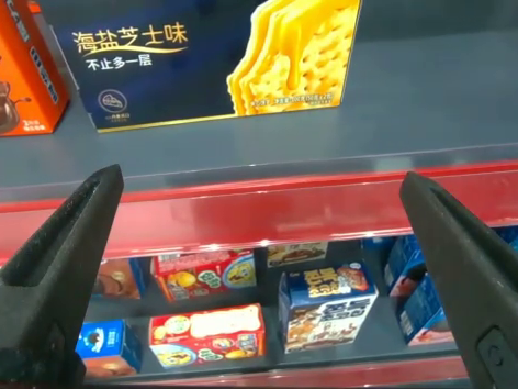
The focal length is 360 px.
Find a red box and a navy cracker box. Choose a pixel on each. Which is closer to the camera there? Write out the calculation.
Red box: at (202, 336), depth: about 44.5 cm
Navy cracker box: at (182, 60), depth: about 19.4 cm
Comparison: 19.4 < 44.5
Closer: navy cracker box
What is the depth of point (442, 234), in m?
0.10
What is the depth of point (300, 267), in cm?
47.8
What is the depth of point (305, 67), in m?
0.20
